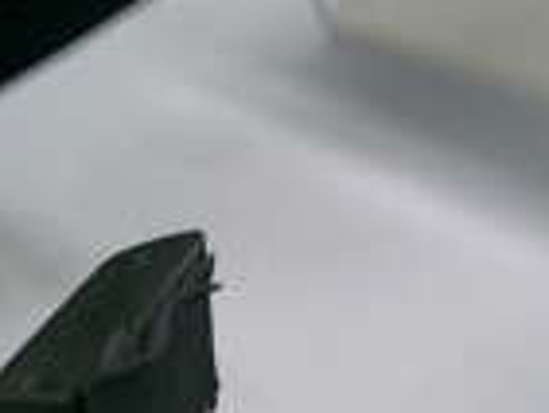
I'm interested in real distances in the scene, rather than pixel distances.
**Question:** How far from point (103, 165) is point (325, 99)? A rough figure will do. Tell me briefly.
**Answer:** 5 inches

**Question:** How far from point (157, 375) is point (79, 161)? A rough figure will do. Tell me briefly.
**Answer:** 15 inches

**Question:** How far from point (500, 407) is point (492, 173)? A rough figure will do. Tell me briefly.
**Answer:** 4 inches

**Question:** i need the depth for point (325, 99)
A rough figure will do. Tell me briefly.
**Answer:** 16 inches or so.

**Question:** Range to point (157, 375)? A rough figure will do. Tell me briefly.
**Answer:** About 3 inches.

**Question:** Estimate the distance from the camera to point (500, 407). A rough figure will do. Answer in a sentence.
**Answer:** That's 10 inches.

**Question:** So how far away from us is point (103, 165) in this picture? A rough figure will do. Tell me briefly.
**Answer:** Roughly 17 inches from the viewpoint.

